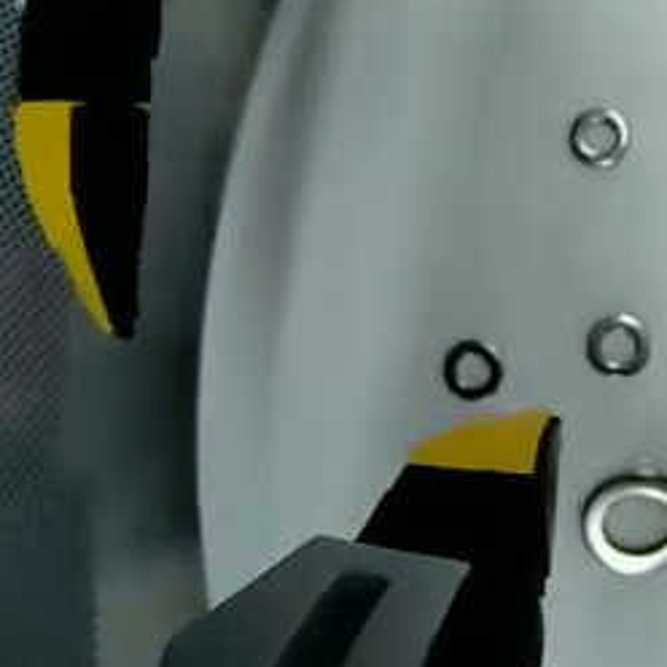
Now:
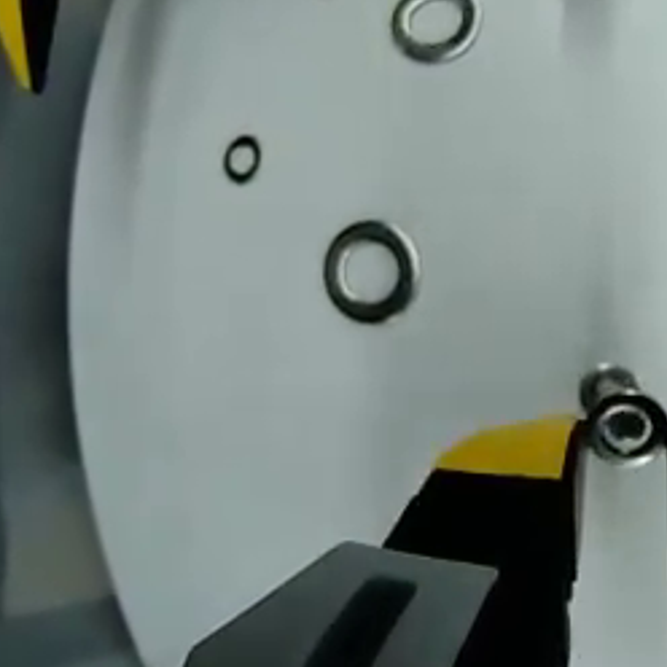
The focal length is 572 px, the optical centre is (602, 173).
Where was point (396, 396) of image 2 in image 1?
[636, 630]
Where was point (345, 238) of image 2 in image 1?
[606, 485]
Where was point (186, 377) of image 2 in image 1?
hidden
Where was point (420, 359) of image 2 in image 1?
out of view
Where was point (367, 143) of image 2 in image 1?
[642, 382]
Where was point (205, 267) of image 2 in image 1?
hidden
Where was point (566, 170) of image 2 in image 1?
out of view
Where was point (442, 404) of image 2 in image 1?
out of view
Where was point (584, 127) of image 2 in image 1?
out of view
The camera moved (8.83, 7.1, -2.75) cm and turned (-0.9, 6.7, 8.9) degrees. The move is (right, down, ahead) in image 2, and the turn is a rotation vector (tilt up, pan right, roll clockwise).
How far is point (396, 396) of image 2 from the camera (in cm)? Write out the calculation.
Match in image 1: (636, 630)
Lens distortion: too large to triangulate
Depth ~ 17.7 cm
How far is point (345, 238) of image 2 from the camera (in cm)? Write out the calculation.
Match in image 1: (606, 485)
Lens distortion: too large to triangulate
Depth ~ 18.7 cm
